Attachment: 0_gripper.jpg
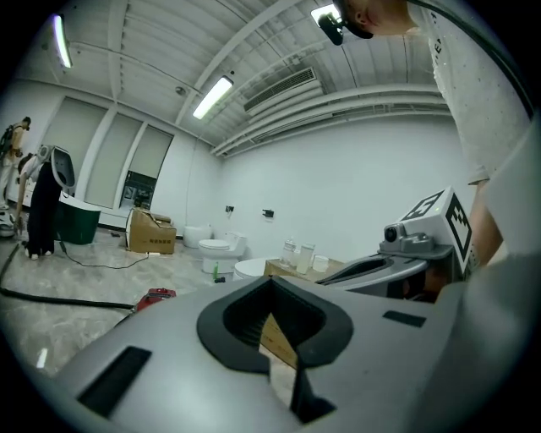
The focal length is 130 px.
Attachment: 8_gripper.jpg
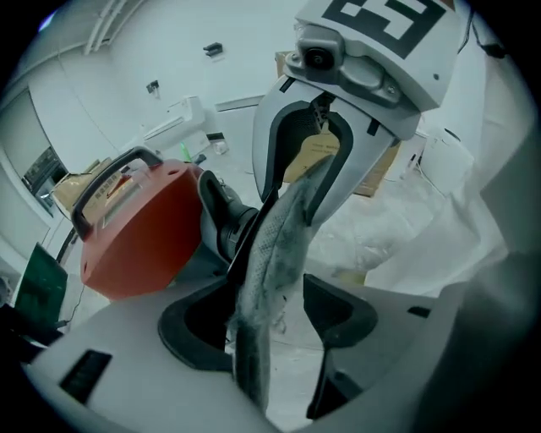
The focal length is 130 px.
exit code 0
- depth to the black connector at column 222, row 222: 0.13 m.
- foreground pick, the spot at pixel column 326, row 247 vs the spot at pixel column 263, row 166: The spot at pixel column 263, row 166.
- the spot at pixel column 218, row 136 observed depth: 1.50 m.
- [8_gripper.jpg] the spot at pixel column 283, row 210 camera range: 0.11 m.
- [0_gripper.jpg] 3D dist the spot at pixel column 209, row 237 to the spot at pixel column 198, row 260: 0.84 m.
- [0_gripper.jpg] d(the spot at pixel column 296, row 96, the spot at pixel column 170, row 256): 3.18 m.
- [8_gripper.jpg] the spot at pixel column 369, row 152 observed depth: 0.08 m.
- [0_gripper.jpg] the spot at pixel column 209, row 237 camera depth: 2.79 m.
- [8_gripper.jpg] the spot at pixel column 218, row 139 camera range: 1.52 m.
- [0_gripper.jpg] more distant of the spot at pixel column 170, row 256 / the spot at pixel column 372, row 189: The spot at pixel column 170, row 256.
